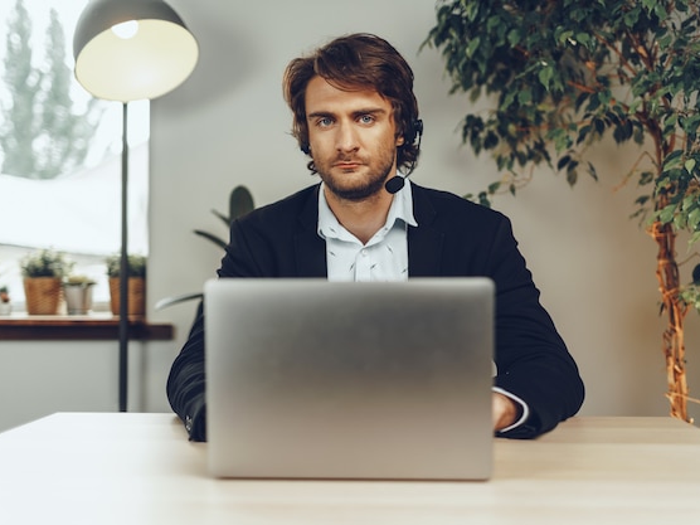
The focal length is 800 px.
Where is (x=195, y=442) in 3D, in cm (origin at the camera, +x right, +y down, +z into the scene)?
(-22, 26, 115)

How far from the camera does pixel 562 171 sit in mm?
2949

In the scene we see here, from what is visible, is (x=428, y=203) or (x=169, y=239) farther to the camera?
(x=169, y=239)

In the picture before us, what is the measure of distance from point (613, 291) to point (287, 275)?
5.23 feet

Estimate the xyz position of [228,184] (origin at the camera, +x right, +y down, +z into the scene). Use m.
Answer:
(-0.45, -0.29, 2.99)

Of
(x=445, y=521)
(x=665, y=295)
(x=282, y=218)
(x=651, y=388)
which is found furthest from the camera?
(x=651, y=388)

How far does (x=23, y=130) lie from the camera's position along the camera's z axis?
3187mm

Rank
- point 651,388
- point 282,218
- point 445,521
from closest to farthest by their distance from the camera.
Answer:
point 445,521 < point 282,218 < point 651,388

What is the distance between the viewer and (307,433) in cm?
89

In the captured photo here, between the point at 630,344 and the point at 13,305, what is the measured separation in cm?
239

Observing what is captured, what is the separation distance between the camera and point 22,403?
9.89 ft

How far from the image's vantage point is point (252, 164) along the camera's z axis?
2.98 metres

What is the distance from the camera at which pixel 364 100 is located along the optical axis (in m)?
1.83

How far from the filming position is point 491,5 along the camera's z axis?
7.96 ft

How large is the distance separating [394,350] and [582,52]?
81.9 inches

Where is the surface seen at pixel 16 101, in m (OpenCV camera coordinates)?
(-1.32, -0.64, 3.19)

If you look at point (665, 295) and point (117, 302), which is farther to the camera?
point (117, 302)

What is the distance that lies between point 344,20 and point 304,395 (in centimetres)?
234

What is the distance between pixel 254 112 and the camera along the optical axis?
2.98 meters

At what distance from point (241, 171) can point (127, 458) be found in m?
2.03

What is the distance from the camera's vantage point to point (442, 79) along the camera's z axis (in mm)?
2918

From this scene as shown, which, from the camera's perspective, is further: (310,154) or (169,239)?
(169,239)

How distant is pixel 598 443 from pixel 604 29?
1861mm
